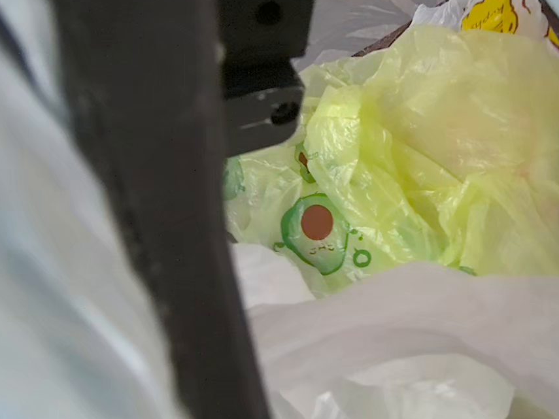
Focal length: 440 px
(1) Depth of the surface at (534, 84) from the viewer, in m? Number only.
Solution: 0.28
(2) Let me know how far beyond the surface at (546, 167) the surface at (297, 146) sits along the viewing direction. Use m. Number only.
Solution: 0.10
(3) How far is the surface at (387, 181) from me, looking through this camera, in m? Number only.
Solution: 0.33
(4) what depth is the surface at (441, 78) at
Use m. Number only.
Solution: 0.32
(5) Where along the depth axis is the surface at (290, 157), counting from the camera, in m? Number only.
Solution: 0.38
